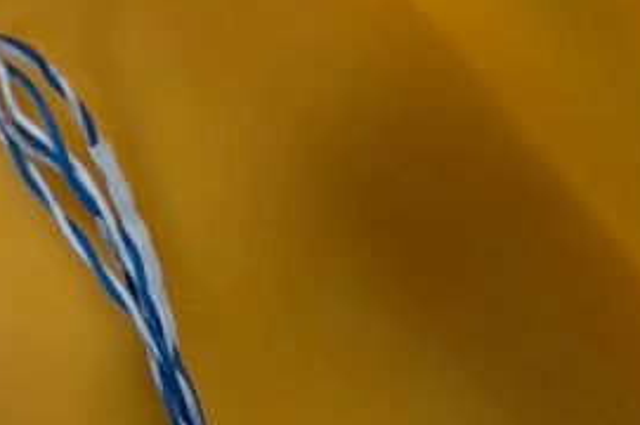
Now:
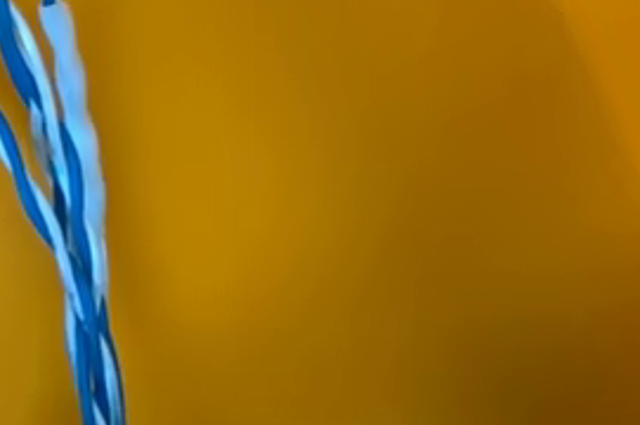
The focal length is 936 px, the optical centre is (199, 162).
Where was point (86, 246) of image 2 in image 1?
[154, 310]
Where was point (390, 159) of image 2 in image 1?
[363, 202]
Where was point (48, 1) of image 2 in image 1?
[94, 142]
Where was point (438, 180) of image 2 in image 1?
[402, 210]
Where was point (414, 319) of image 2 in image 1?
[406, 316]
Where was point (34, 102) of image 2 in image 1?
[98, 216]
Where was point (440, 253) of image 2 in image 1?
[415, 264]
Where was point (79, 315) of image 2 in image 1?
[159, 360]
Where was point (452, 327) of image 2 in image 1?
[437, 316]
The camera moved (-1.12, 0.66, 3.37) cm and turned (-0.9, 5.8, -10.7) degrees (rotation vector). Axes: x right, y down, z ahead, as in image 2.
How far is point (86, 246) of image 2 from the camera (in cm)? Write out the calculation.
Match in image 1: (154, 310)
Lens distortion: small
With the camera's turn undone = (154, 310) rotated by (0.9, -5.8, 10.7) degrees = (33, 277)
Parallax in x = 33 − 86 = -53 px
Pixels from centre = 33 − 199 = -166 px
Depth = (focal length × move right − pixels from centre × move ahead) / parallax = (936 × (-1.12) − (-166) × 3.37) / (-53) = (-1048.32 − (-559.42)) / (-53) = -488.9 / (-53) = 9.2 cm
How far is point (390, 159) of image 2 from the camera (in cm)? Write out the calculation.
Match in image 1: (363, 202)
Lens distortion: small
With the camera's turn undone = (363, 202) rotated by (0.9, -5.8, 10.7) degrees = (258, 208)
Parallax in x = 258 − 390 = -132 px
Pixels from centre = 258 − 199 = 59 px
Depth = (focal length × move right − pixels from centre × move ahead) / parallax = (936 × (-1.12) − 59 × 3.37) / (-132) = (-1048.32 − 198.83) / (-132) = -1247.15 / (-132) = 9.4 cm
